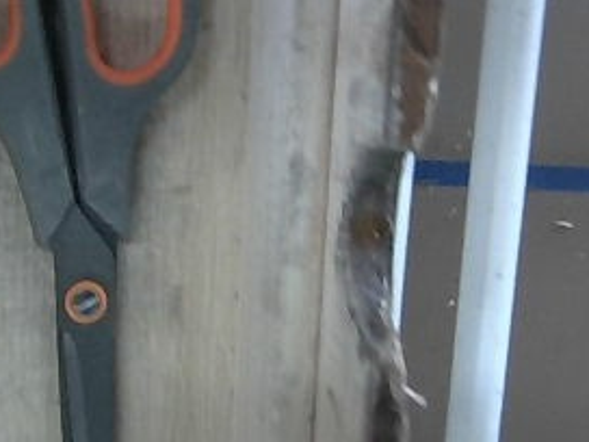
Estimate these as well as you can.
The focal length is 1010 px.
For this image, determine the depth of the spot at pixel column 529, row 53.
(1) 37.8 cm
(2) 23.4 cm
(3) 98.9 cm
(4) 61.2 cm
(2) 23.4 cm
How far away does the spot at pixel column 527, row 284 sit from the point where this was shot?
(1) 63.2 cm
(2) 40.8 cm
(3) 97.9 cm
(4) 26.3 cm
(2) 40.8 cm
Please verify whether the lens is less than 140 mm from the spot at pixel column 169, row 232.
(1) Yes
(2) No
(2) No
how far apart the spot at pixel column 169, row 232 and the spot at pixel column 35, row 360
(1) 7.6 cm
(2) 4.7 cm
(2) 4.7 cm
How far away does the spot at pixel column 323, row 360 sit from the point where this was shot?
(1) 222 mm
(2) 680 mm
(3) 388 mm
(1) 222 mm
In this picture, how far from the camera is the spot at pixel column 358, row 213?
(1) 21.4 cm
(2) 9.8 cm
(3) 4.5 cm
(1) 21.4 cm
